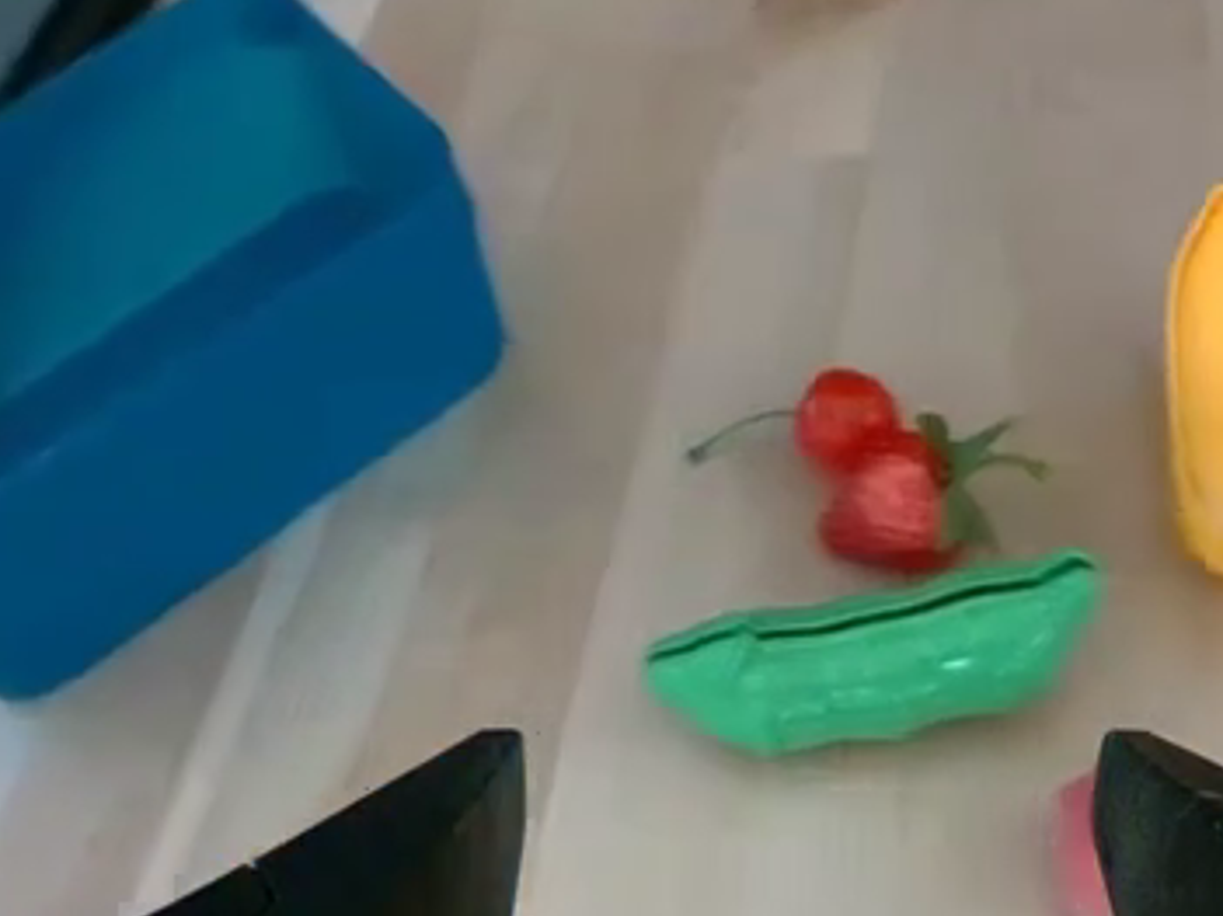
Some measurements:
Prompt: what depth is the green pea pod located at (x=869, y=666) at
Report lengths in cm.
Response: 22.3 cm

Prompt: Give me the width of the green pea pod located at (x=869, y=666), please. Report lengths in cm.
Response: 2.8 cm

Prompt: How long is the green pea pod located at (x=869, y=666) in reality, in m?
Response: 0.084 m

